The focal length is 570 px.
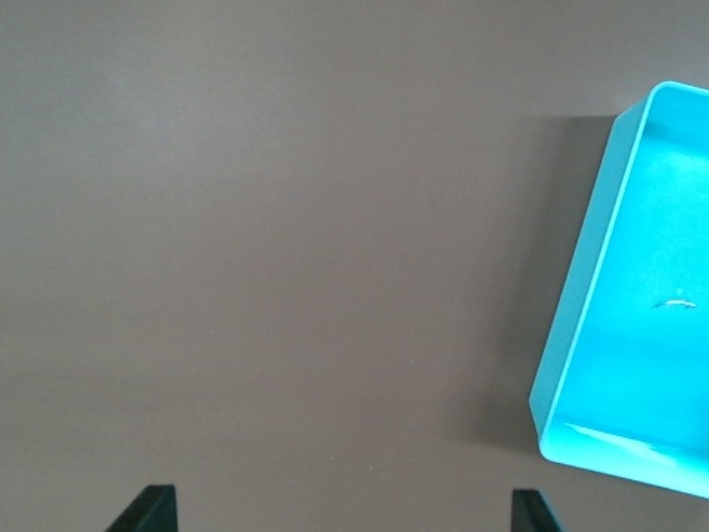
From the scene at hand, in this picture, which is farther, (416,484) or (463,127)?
(416,484)

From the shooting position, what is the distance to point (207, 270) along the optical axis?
58.4 cm

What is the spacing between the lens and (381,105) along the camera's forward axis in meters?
0.547

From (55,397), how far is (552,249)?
54.0 centimetres

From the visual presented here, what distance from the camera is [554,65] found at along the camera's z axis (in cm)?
52.7

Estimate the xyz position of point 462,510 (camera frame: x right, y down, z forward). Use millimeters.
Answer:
(116, 263, 594)

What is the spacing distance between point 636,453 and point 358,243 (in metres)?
0.338

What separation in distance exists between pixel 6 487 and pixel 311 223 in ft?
1.490

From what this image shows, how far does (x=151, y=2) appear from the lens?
0.555 m

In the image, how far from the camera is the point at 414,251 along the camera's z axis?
562 mm

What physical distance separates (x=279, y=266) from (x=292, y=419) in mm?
163

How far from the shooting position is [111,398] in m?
0.613

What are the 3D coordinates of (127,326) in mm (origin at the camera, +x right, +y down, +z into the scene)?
(-234, 63, 600)

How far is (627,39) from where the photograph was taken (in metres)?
0.518

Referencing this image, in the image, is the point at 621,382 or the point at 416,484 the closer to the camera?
the point at 621,382

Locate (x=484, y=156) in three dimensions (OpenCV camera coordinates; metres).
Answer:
(0.124, -0.104, 0.543)

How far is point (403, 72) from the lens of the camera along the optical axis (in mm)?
541

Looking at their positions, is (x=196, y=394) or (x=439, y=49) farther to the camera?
(x=196, y=394)

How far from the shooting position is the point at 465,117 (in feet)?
1.773

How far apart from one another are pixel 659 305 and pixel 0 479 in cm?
72.7

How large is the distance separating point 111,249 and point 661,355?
22.24 inches
